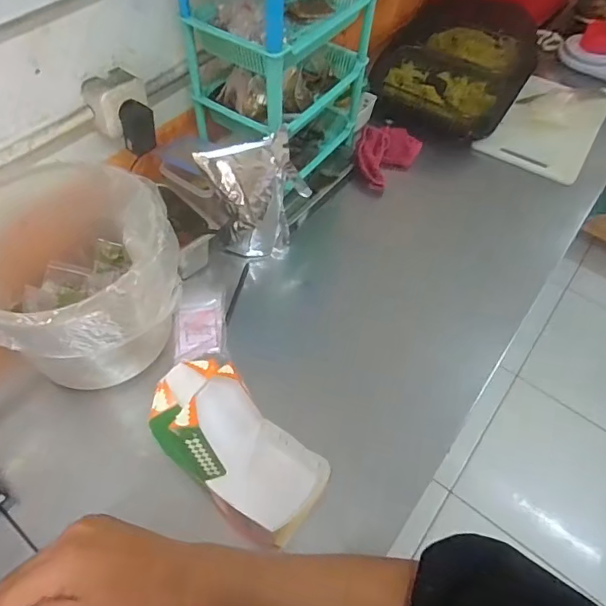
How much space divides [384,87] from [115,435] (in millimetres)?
962

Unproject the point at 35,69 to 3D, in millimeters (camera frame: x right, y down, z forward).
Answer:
(-358, -313, 622)

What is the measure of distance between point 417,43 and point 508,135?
330 millimetres

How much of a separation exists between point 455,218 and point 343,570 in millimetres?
727

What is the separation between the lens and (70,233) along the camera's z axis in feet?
2.588

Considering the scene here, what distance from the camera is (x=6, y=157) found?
64.1 centimetres

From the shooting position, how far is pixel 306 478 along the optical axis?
602 mm

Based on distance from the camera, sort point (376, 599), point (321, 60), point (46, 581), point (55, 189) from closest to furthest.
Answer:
point (46, 581)
point (376, 599)
point (55, 189)
point (321, 60)

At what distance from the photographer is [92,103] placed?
2.321 feet

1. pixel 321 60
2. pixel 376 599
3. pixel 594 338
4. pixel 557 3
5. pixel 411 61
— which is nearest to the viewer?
pixel 376 599

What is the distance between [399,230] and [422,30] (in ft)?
1.904

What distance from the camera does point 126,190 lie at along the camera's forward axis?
645mm

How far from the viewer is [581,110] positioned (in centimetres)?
121.3

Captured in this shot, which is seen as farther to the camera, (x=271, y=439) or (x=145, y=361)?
(x=145, y=361)

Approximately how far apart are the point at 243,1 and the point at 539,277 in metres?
0.656

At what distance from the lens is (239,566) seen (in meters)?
0.384

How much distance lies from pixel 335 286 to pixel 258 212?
0.854 feet

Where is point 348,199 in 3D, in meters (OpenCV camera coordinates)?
(0.097, -0.224, 1.040)

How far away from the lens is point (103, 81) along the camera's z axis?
70.6 centimetres

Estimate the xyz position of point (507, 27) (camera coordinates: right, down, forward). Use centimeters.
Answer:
(50.1, -67.7, 117.8)

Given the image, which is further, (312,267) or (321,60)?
(312,267)

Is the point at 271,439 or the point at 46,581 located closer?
the point at 46,581

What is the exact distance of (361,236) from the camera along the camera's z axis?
1.007 meters
